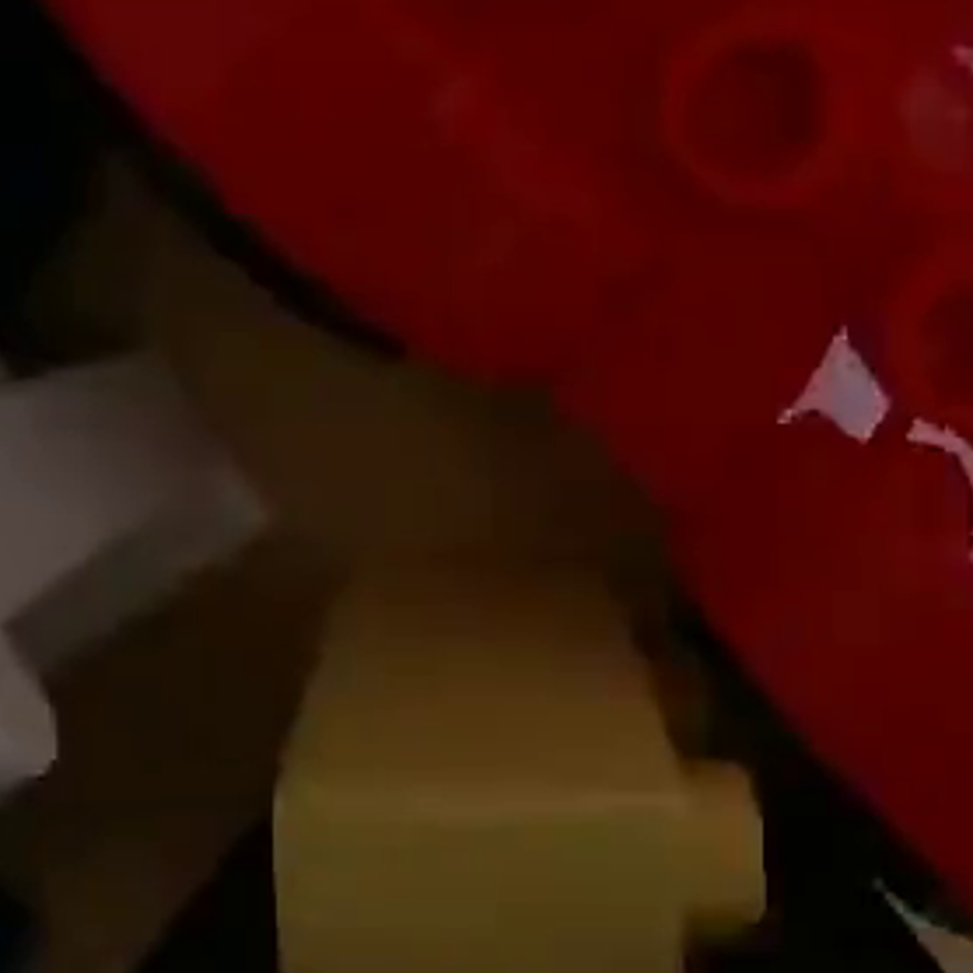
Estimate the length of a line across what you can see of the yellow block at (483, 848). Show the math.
True size ≈ 2.6 cm
Edge pixels: (274, 848), (761, 848)
Apparent size = 761 − 274 = 487 px
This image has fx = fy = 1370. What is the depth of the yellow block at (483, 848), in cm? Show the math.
Distance = focal length × true size ÷ apparent size = 1370 × 2.6 ÷ 487 = 7.3 cm
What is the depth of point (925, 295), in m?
0.065
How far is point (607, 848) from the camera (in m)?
0.067
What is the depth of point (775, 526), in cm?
6.7
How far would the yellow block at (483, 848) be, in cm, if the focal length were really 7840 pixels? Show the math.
Distance = focal length × true size ÷ apparent size = 7840 × 2.6 ÷ 487 = 41.9 cm
